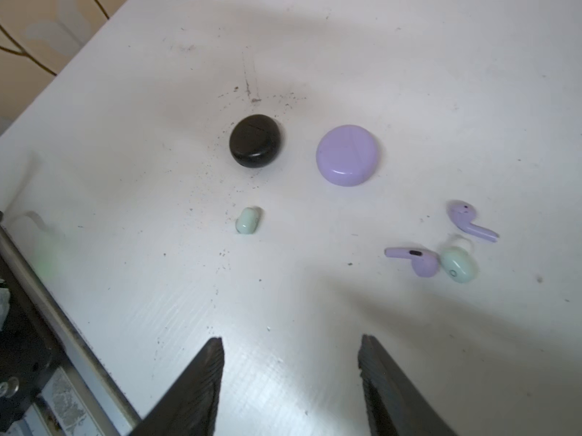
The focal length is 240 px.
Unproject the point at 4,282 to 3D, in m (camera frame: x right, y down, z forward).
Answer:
(-0.279, 0.058, 0.241)

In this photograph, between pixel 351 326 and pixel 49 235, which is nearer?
pixel 351 326

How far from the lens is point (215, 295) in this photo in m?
0.20

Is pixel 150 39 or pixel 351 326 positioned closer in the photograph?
pixel 351 326

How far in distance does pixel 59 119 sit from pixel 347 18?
0.39 m

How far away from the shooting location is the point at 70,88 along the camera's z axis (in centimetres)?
34.9

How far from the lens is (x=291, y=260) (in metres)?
0.19

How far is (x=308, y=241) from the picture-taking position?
19.6 centimetres

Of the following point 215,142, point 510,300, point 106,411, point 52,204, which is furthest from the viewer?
point 52,204

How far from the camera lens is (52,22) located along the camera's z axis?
0.39 metres

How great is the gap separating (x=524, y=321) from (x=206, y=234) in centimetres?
23.2

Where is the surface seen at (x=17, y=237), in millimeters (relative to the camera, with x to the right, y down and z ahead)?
(-305, 19, 275)

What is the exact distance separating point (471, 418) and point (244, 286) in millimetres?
159

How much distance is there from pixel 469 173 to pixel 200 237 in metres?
0.22

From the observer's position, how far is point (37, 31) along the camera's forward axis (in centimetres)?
38.3

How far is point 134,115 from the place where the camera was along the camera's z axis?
0.30m

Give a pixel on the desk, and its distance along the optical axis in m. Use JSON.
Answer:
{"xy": [311, 56], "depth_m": 0.260}

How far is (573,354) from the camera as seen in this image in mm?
140
